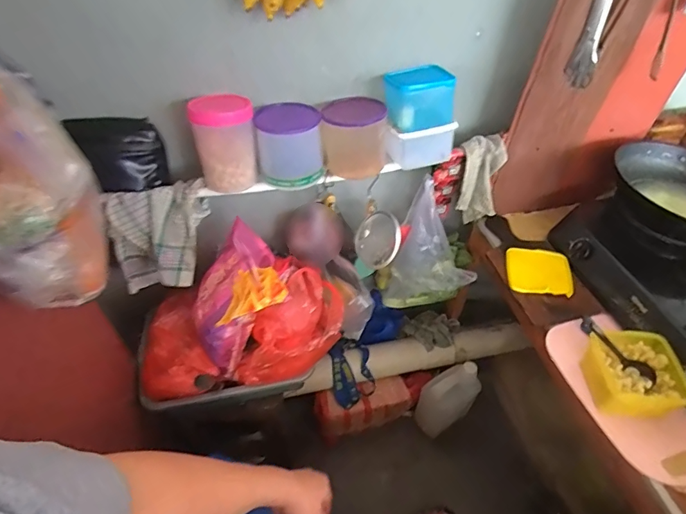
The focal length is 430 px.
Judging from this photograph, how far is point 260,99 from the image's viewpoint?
1012mm

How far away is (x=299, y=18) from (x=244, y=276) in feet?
1.729

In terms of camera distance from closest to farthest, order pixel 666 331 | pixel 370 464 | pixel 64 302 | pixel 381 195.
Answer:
pixel 64 302 < pixel 666 331 < pixel 381 195 < pixel 370 464

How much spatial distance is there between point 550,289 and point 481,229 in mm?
235

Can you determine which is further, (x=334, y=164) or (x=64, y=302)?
(x=334, y=164)

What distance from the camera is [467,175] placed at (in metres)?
1.075

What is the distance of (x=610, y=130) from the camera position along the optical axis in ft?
3.516

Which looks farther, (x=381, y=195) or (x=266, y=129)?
(x=381, y=195)

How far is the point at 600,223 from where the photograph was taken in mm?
1192

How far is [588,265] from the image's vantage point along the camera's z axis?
0.995 metres

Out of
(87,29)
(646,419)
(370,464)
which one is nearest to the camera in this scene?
(87,29)

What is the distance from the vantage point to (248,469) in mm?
533

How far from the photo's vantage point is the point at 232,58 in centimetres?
88.8

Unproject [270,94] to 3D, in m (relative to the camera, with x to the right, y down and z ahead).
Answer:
(-0.169, -0.377, 1.006)

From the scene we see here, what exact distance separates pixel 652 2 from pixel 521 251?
0.552m

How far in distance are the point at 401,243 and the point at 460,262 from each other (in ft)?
0.655

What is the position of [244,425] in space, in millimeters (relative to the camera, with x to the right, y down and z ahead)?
(-328, 559, 1445)

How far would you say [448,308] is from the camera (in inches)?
57.68

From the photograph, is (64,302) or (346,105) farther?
(346,105)

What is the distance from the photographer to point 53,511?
0.721 feet

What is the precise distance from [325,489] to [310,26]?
82.1 centimetres

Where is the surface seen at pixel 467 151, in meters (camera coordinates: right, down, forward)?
(0.299, -0.253, 1.039)

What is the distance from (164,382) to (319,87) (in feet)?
2.536
